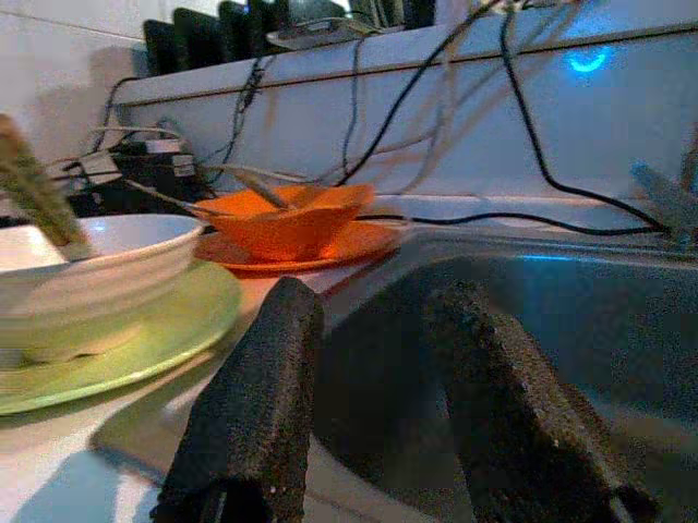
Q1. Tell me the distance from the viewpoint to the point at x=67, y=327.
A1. I'd estimate 21.7 cm.

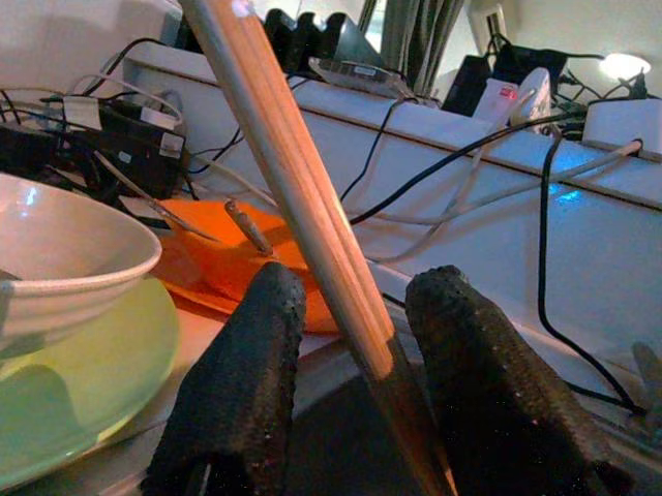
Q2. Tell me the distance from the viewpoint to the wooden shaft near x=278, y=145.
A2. I'd estimate 8.6 cm.

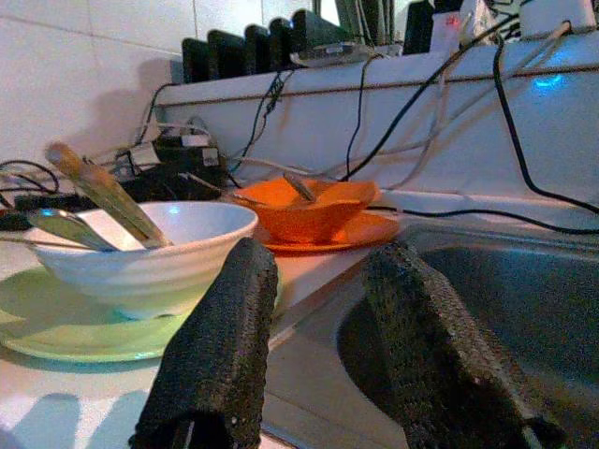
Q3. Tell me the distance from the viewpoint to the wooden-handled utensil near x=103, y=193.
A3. I'd estimate 20.1 cm.

